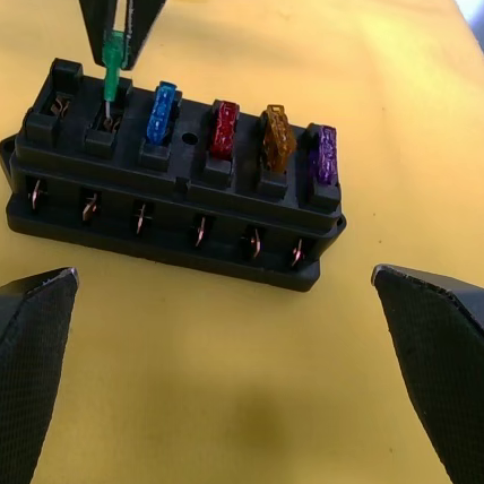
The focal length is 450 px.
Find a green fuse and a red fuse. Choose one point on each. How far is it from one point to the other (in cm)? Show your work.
Green fuse: pixel (113, 45), depth: about 11.0 cm
Red fuse: pixel (222, 147), depth: about 11.6 cm
Gap in the image plane: about 3.6 cm
Depth gap = 11.6 - 11.0 = 0.6 cm
Total distance = sqrt(gap in the image plane^2 + depth gap^2) = sqrt(3.6^2 + 0.6^2) = 3.6 cm
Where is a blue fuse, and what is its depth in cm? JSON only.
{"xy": [166, 91], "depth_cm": 12.0}
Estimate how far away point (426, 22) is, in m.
0.256
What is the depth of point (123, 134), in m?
0.123
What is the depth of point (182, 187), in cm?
12.0
